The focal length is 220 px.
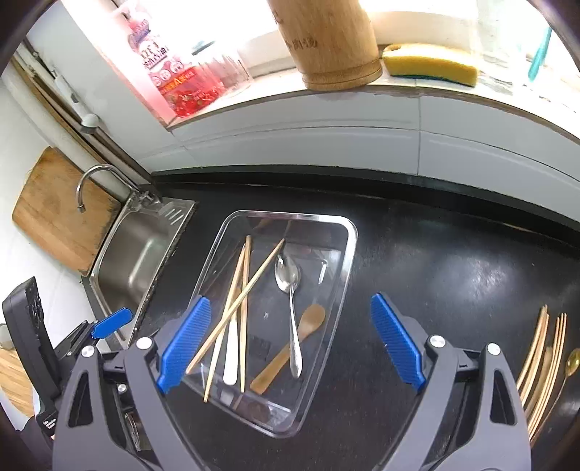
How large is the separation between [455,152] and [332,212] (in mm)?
198

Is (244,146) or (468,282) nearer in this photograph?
(468,282)

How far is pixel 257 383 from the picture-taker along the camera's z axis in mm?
237

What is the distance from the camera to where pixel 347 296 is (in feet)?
0.863

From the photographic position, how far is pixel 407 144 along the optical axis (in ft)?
0.734

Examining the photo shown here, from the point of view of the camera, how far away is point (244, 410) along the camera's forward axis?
226 millimetres

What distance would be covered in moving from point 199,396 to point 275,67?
1.716 feet

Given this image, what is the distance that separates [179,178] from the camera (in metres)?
0.549

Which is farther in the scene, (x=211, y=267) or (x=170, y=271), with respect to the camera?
(x=170, y=271)

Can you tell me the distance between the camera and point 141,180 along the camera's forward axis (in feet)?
2.154

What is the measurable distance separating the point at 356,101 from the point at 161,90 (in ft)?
1.089

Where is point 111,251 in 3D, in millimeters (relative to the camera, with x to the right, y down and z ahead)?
(-680, 54, 639)

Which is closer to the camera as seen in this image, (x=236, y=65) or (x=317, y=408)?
(x=317, y=408)

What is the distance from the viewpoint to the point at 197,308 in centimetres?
9.6

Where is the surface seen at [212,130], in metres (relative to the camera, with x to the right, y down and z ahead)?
(-0.137, -0.187, 0.337)

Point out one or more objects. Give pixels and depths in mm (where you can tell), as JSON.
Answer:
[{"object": "counter", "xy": [453, 261], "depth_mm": 227}, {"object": "chopsticks", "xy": [245, 290], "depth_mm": 307}, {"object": "spoon", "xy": [288, 279], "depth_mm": 300}, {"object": "yellow sponge", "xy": [430, 65]}, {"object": "tray", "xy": [348, 239], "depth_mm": 250}]

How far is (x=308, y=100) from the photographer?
226mm

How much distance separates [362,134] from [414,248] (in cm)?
15.8
